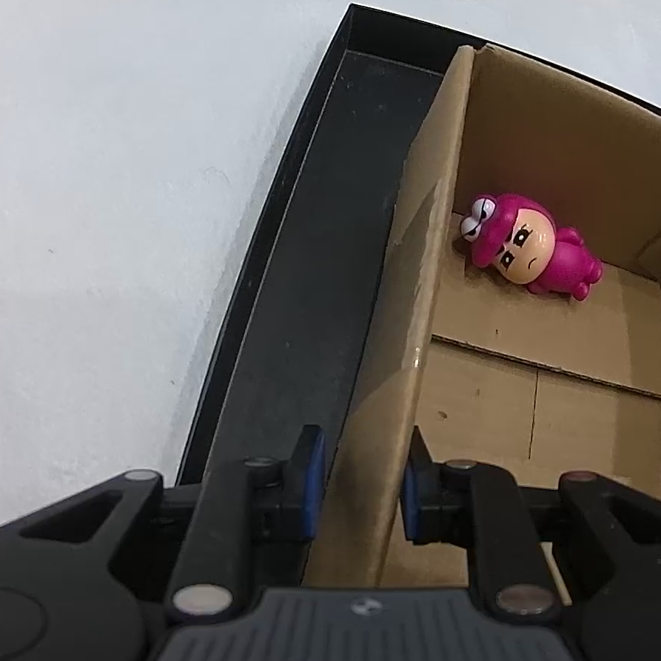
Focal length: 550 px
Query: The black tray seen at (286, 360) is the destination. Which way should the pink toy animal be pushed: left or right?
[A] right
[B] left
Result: [B]
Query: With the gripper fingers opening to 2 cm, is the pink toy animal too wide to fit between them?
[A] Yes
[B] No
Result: [A]
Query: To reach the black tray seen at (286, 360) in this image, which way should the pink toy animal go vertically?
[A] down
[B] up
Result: [A]
